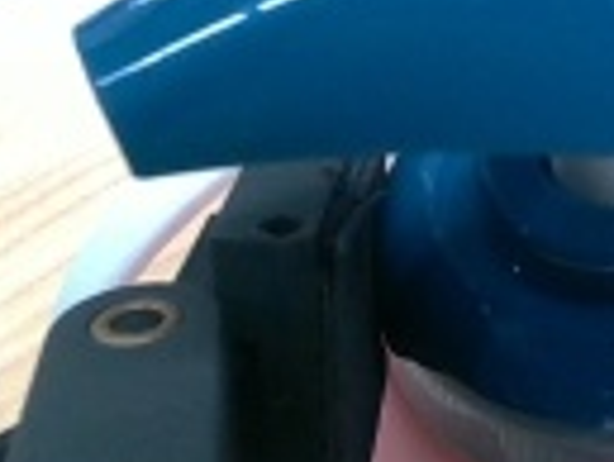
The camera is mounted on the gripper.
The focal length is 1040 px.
Prompt: How much is the distance from pixel (159, 45) to pixel (302, 40)? Give it in meters. Digits only.
Response: 0.009

Prompt: What's the distance to pixel (159, 45) from the camera position? Give it in meters. Digits only.
Response: 0.070

Prompt: Along the viewing direction, how far away is pixel (302, 40)? Give it in meters. Digits only.
Response: 0.067

Prompt: How far is pixel (35, 321) from me, looking through this camera? Give it in meters. Digits only.
Response: 0.296

Prompt: Along the viewing direction, how far away is pixel (26, 269)? Give it in meters. Digits only.
Response: 0.306

